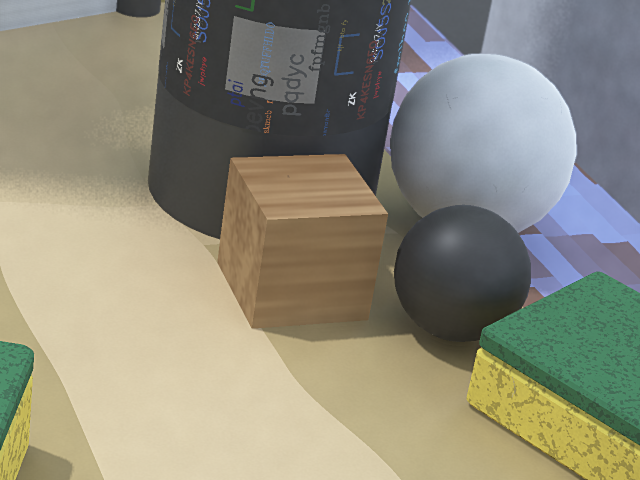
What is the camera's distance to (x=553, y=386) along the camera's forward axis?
40.7 centimetres

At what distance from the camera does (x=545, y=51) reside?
1.105 meters

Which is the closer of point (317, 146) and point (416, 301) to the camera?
point (416, 301)

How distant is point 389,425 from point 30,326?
104mm

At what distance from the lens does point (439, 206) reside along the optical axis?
490 mm

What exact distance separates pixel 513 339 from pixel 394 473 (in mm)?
49

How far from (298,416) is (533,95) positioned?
0.134 metres

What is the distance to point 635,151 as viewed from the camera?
1.012 m

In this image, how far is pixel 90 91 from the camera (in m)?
0.570

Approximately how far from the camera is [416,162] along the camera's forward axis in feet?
1.601

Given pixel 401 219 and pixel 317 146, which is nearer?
pixel 317 146

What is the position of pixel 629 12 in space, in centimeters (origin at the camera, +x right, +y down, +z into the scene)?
(19.9, -14.6, 100.7)

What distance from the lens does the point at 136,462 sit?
0.391 m

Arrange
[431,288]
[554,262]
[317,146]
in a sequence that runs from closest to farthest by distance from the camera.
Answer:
[431,288] < [317,146] < [554,262]

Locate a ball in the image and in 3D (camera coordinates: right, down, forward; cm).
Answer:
[461,272], at (3.9, 0.9, 43.5)

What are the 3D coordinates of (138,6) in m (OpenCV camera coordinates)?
(-0.074, -0.095, 0.634)

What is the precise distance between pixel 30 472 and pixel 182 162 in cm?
13.6

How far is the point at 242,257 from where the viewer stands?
0.455m
